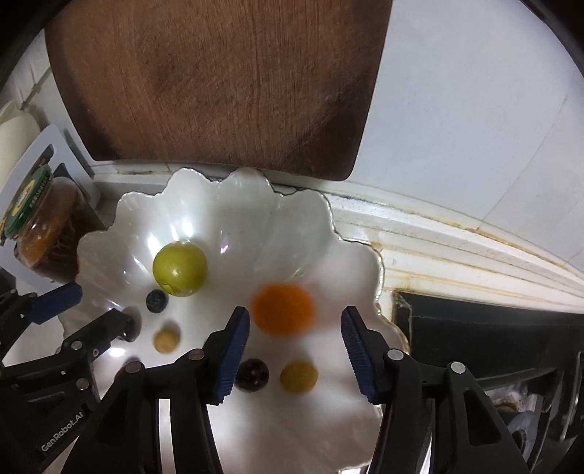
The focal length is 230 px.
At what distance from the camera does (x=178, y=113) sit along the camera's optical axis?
0.110 m

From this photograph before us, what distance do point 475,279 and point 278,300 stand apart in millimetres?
231

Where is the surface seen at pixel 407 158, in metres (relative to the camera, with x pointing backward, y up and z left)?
(-0.144, 0.070, -0.085)

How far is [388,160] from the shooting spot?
0.497ft

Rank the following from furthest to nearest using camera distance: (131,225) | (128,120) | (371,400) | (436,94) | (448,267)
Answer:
(448,267) → (131,225) → (128,120) → (436,94) → (371,400)

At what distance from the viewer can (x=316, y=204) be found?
16.5 cm

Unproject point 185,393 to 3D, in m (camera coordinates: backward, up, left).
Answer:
(-0.055, -0.046, 0.035)

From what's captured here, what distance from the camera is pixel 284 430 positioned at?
133 millimetres

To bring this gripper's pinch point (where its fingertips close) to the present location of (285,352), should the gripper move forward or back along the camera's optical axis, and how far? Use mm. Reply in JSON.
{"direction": "forward", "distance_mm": 37}

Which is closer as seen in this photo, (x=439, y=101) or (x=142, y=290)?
(x=439, y=101)

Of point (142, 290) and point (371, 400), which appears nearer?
point (371, 400)

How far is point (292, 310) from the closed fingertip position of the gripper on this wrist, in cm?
5.1

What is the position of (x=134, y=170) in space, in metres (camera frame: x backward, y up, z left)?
(-0.217, 0.101, 0.201)

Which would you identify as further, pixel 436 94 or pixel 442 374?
pixel 436 94

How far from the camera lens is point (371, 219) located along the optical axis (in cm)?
19.8

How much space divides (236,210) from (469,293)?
0.262 m

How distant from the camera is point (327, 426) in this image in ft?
0.402

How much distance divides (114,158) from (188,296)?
6.18 inches

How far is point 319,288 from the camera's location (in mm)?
178

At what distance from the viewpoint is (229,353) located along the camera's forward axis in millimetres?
81

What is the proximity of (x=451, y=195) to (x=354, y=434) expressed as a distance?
0.657ft

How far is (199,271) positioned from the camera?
16.8 cm

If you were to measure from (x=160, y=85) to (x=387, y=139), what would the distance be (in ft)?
0.509

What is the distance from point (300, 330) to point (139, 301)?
0.517 ft

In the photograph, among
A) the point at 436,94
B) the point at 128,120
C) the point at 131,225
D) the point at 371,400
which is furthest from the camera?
the point at 131,225

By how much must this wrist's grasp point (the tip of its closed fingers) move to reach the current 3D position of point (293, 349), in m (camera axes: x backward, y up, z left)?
(-0.038, -0.041, 0.002)

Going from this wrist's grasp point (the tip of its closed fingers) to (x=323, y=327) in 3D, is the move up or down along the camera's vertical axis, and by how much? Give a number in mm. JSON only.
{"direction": "down", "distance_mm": 23}
